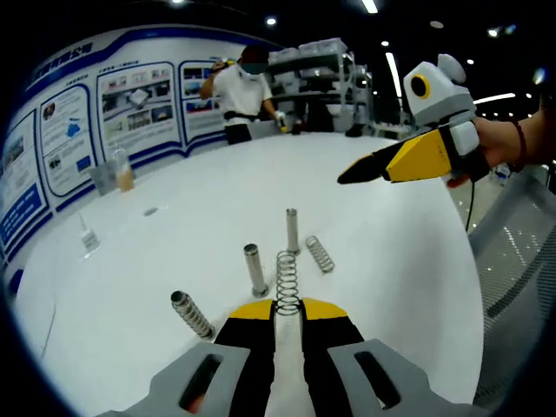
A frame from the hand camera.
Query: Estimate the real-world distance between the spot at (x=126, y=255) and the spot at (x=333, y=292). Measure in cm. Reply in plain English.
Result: Estimated: 31.2 cm.
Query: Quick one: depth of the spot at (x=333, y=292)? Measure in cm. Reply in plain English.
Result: Roughly 16.4 cm.
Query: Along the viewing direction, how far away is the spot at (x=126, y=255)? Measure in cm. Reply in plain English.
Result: The depth is 21.7 cm.
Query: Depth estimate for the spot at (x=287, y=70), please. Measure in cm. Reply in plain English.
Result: That's 232.2 cm.
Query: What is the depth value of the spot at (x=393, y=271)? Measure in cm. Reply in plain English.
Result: The camera is 17.4 cm from the spot at (x=393, y=271).
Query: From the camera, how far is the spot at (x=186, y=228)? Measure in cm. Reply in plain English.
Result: 28.2 cm.
